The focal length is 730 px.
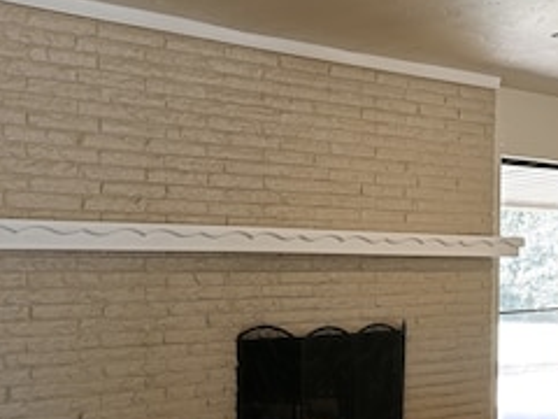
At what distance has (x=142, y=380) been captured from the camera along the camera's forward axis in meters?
3.25

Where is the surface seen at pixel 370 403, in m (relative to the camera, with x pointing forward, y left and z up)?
(3.82, -0.49, -1.04)

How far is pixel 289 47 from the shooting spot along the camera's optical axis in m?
3.79

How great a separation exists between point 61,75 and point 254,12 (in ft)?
2.89

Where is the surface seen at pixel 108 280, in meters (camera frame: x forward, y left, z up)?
(3.20, 0.75, -0.32)

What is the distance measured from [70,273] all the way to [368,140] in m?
1.81

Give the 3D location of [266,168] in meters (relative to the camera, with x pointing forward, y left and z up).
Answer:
(3.71, 0.07, 0.19)

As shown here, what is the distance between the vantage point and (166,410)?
3.30 meters

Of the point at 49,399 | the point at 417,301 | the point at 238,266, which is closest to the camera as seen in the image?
the point at 49,399

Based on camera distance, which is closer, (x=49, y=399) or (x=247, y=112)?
(x=49, y=399)

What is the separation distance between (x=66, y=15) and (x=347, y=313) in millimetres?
2021

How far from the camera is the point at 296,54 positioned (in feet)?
12.5

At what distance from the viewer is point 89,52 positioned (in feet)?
10.6

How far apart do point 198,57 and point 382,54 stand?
1082mm

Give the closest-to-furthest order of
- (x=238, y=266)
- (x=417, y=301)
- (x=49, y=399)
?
1. (x=49, y=399)
2. (x=238, y=266)
3. (x=417, y=301)

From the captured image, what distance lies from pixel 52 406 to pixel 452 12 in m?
2.41

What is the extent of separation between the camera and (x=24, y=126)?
3.06 m

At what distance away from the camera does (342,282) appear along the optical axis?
394cm

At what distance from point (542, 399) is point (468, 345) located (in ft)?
3.96

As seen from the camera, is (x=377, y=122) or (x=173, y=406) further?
(x=377, y=122)

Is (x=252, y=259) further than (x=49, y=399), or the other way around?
(x=252, y=259)

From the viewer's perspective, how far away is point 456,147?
4.44 metres

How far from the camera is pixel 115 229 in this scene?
3.09m
